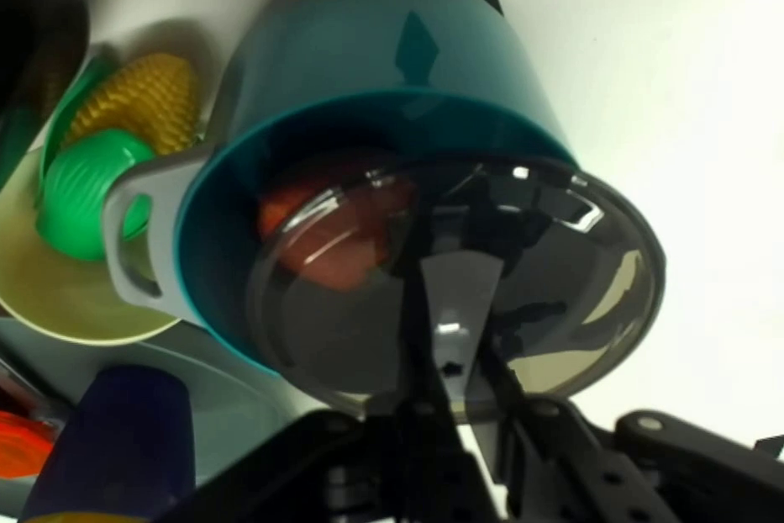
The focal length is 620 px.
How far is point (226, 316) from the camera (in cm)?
18.1
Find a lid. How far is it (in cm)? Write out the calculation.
Position in the image: (468, 238)
Edge pixels: (249, 287), (662, 287)
Apparent size = 662 − 249 = 413 px
True size ≈ 10.7 cm
Depth = focal length × true size ÷ apparent size = 620 × 10.7 ÷ 413 = 16.1 cm
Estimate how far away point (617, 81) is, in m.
0.212
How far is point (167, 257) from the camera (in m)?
0.163
